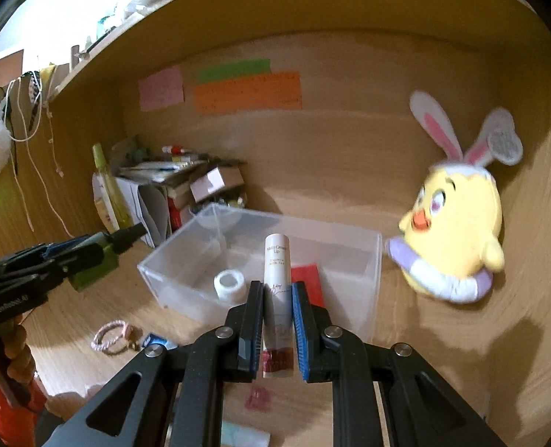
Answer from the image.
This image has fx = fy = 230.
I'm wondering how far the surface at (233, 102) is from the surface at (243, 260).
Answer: 27.7cm
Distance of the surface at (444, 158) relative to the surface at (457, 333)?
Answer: 25.4cm
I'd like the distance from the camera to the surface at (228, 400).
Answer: 16.9cm
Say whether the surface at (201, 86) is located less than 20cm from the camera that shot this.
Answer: no
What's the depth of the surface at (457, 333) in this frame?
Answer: 19.4cm
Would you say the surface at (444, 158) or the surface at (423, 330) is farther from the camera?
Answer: the surface at (444, 158)
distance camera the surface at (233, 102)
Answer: 35.9cm
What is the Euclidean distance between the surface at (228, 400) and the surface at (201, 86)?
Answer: 48.4cm
